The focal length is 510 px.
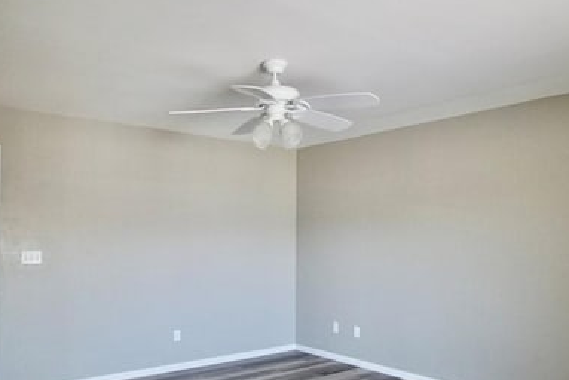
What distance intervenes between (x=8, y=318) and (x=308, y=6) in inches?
146

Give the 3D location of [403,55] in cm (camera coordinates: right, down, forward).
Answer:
(75, -84, 327)

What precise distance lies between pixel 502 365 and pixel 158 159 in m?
3.87

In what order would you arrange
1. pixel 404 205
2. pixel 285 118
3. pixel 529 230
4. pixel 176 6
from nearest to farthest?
pixel 176 6 < pixel 285 118 < pixel 529 230 < pixel 404 205

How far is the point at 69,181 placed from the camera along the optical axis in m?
4.80

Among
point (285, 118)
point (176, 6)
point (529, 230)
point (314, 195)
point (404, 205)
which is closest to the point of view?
point (176, 6)

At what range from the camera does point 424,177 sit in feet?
16.6

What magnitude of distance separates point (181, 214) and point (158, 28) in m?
2.90

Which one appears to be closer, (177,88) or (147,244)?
(177,88)

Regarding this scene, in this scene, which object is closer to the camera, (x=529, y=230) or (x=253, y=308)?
(x=529, y=230)

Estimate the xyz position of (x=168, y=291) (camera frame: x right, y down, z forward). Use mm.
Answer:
(-1234, 1089, 5315)

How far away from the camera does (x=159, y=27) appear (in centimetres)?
285

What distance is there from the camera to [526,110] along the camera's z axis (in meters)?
4.29

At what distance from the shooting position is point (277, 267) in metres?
6.23

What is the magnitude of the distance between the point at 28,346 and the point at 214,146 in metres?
2.77

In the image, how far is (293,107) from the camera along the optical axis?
11.0 ft

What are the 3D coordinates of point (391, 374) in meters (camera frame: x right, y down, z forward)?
(1.11, 1.93, 5.09)

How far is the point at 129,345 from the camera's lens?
16.4ft

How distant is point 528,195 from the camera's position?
13.8 feet

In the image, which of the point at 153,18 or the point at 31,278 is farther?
the point at 31,278

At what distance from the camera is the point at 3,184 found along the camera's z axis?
14.7ft

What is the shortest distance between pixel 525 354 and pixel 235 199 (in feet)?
11.2

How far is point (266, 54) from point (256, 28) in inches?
14.5
